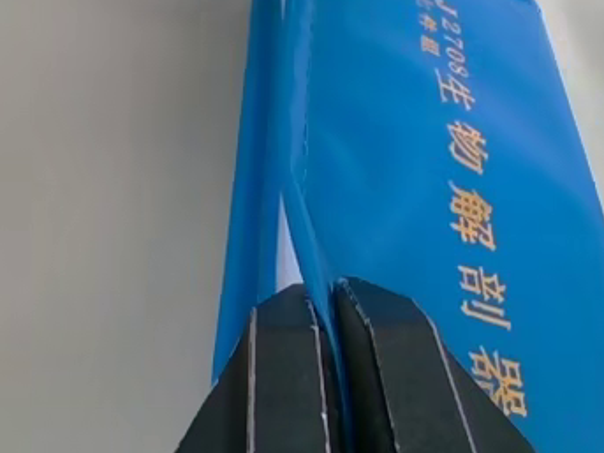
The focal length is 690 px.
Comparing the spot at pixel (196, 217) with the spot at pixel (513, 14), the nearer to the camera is the spot at pixel (196, 217).
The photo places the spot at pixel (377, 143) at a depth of 140 mm.
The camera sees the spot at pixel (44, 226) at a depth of 129 mm.
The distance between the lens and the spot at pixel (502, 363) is 123 mm.
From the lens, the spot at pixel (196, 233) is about 137 mm away.
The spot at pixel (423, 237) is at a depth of 131 mm.
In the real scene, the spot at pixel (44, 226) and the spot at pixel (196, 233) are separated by 29 mm, point to point.
